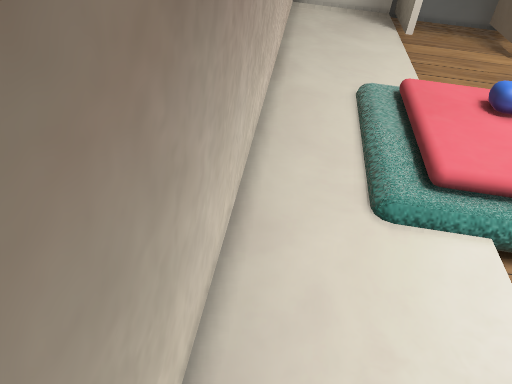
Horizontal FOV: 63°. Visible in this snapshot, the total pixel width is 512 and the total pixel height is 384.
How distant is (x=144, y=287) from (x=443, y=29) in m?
2.347

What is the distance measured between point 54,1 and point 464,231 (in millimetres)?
819

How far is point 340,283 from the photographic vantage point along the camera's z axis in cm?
67.7

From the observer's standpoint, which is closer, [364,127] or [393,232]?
[393,232]

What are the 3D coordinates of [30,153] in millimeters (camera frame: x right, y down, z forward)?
(-77, -13, 142)

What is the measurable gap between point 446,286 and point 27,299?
2.237ft

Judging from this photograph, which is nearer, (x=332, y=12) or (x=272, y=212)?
(x=272, y=212)

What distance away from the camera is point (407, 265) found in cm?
72.3

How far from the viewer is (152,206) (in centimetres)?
28.9

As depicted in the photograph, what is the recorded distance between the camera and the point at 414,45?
191.2 centimetres

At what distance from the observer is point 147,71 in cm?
24.0

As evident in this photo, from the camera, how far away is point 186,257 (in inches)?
17.04

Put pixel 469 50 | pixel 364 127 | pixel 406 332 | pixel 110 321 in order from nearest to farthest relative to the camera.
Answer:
pixel 110 321 → pixel 406 332 → pixel 364 127 → pixel 469 50

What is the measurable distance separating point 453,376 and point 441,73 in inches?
54.42

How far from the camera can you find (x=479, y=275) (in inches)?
28.29

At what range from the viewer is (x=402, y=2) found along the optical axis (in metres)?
2.028

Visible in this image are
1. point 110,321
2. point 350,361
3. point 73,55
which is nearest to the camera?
point 73,55

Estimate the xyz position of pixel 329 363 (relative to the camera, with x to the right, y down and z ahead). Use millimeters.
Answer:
(100, 232, 564)

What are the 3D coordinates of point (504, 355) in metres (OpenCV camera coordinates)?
(0.357, 0.235, 0.597)

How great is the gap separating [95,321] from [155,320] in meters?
0.131

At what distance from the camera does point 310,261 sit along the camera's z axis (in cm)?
71.1

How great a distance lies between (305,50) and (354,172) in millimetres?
804

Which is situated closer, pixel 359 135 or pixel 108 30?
pixel 108 30
